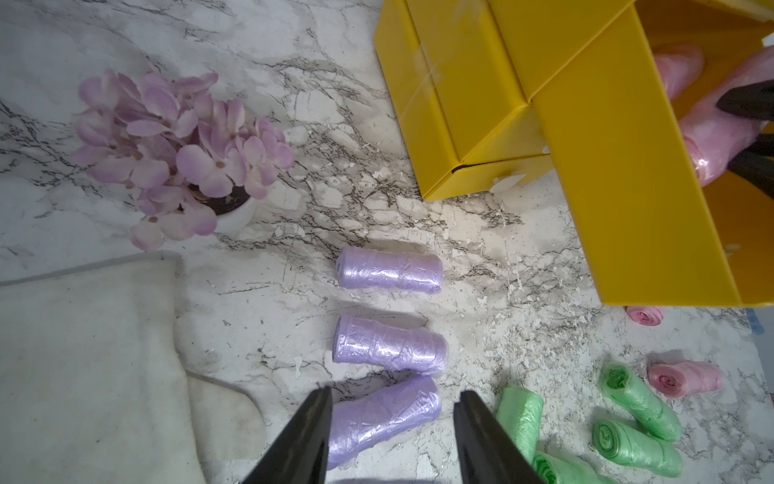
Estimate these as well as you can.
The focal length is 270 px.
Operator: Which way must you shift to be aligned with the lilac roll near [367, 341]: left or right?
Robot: Left!
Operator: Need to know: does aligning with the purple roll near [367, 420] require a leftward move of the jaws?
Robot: Yes.
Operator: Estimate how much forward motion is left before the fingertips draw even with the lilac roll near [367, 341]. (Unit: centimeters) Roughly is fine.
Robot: Roughly 10 cm.
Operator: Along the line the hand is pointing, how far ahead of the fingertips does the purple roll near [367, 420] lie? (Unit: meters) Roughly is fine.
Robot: About 0.07 m.
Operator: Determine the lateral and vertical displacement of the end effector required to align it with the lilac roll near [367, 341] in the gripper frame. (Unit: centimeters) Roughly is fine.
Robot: Left: 2 cm and down: 8 cm.
